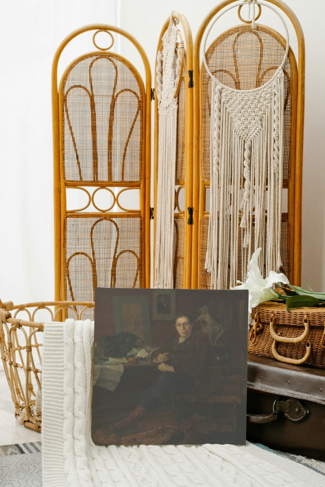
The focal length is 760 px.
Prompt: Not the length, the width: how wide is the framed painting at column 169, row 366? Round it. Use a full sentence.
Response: The estimated width of the framed painting at column 169, row 366 is 0.5 m.

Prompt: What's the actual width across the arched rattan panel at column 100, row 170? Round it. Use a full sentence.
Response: In reality, the arched rattan panel at column 100, row 170 is 0.4 m wide.

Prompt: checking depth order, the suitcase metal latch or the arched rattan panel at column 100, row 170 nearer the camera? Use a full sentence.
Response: Out of the suitcase metal latch and the arched rattan panel at column 100, row 170, closest to the camera is the suitcase metal latch.

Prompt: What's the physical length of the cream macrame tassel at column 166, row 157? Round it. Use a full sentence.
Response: At full length, the cream macrame tassel at column 166, row 157 measures close to 1.2 m.

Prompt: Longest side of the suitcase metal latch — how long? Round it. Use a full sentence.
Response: A ruler laid along the suitcase metal latch would read about 0.1 m.

